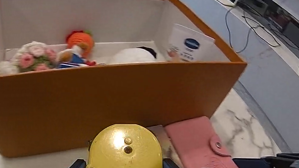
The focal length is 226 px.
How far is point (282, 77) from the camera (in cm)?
92.5
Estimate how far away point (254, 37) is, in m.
1.040
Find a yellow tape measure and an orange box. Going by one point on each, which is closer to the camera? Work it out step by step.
Yellow tape measure: at (125, 157), depth ≈ 14.3 cm
Orange box: at (69, 102), depth ≈ 19.3 cm
Compare the depths: 14.3 < 19.3
Answer: yellow tape measure
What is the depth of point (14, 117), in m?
0.180
